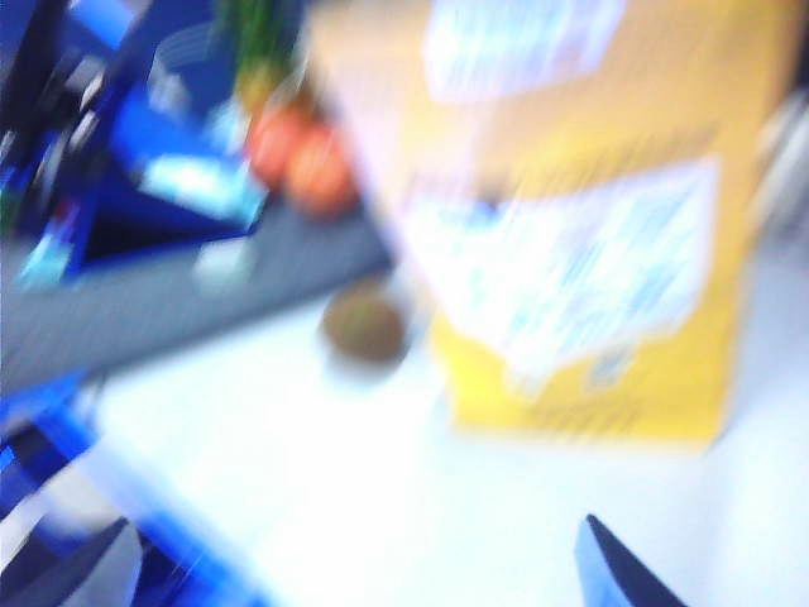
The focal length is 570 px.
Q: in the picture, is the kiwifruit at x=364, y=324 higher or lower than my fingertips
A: higher
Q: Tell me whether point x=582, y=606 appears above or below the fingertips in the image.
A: below
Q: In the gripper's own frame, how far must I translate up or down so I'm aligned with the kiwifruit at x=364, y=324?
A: 149 millimetres down
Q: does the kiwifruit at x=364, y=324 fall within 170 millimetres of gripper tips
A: no
